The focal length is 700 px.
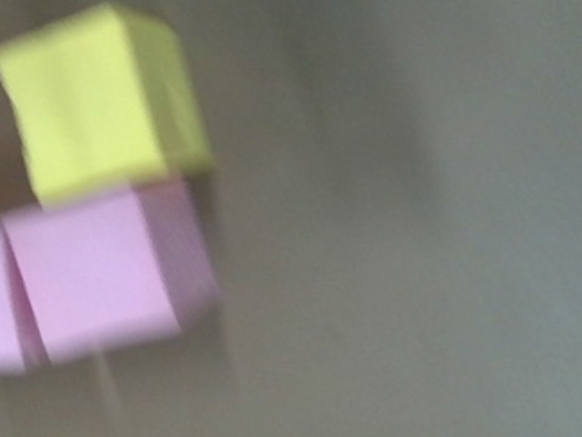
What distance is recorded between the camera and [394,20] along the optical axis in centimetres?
30.3

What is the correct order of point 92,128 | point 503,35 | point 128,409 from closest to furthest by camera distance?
point 92,128
point 503,35
point 128,409

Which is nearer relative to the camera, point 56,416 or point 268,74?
point 268,74

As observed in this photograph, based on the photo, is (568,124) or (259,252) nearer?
(568,124)

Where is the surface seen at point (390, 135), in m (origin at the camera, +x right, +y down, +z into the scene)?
(0.044, -0.037, 0.309)

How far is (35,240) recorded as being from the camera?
285 mm

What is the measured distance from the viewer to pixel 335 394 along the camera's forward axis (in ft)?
1.09

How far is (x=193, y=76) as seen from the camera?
1.065 feet

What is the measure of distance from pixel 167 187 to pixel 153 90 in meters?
0.05

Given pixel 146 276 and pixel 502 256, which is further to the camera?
pixel 502 256

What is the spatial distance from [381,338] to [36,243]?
159 millimetres

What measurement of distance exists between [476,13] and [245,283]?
0.16 metres

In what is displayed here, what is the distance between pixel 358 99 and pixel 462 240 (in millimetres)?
77

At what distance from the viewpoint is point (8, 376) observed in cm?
36.9

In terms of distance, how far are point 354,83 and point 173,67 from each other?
0.08 meters

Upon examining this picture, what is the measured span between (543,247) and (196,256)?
0.15 metres

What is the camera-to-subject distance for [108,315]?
28.1 centimetres

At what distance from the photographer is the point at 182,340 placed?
0.34 meters

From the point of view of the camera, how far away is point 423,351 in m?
0.32

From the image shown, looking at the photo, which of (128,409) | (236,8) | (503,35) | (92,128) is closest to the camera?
(92,128)

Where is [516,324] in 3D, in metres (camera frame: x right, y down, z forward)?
(0.098, 0.046, 0.310)

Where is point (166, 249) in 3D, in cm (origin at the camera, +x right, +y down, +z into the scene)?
(-5.2, 1.3, 28.7)

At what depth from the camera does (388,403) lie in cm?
32.6
